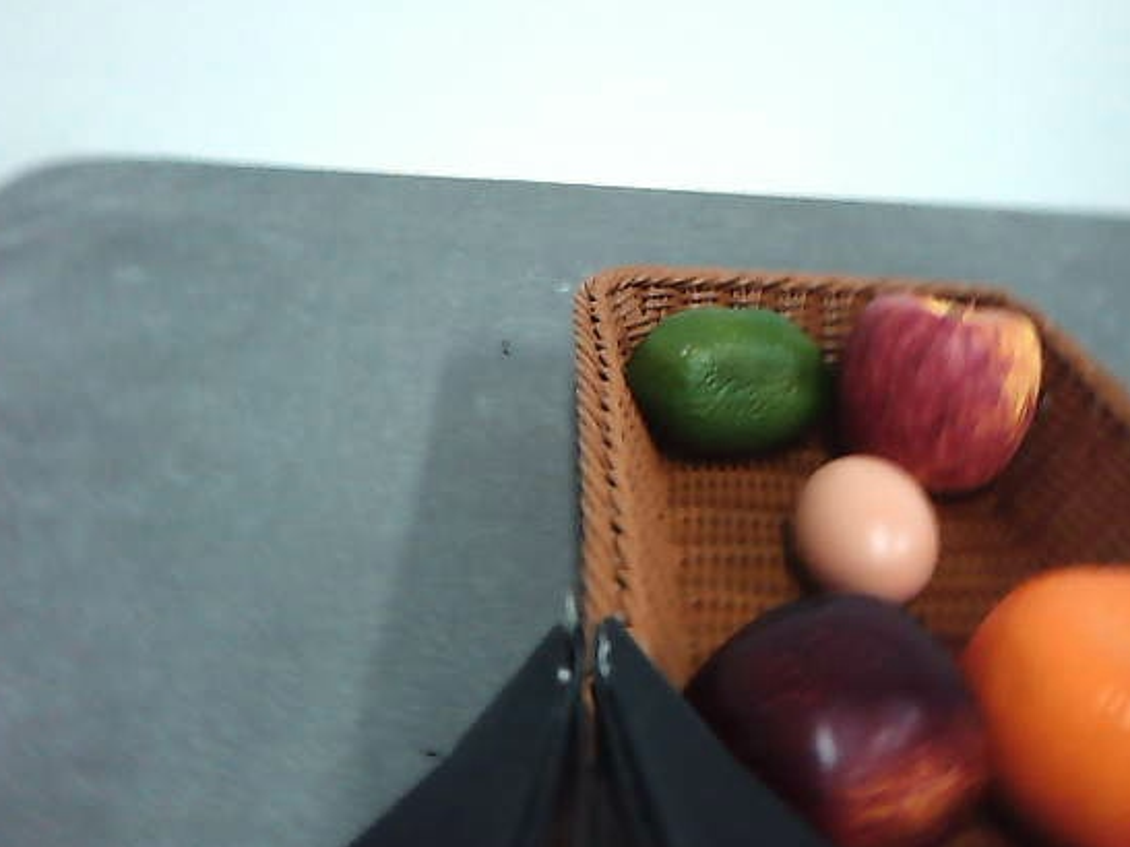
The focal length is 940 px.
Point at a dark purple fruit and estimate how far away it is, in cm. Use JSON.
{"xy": [848, 726], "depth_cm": 19.3}
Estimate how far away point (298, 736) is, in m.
0.26
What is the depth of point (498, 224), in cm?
64.0
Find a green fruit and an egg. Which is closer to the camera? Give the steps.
Green fruit: pixel (728, 377), depth ≈ 34.7 cm
Egg: pixel (866, 527), depth ≈ 28.7 cm
Compare the depths: 28.7 < 34.7
Closer to the camera: egg
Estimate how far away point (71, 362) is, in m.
0.43
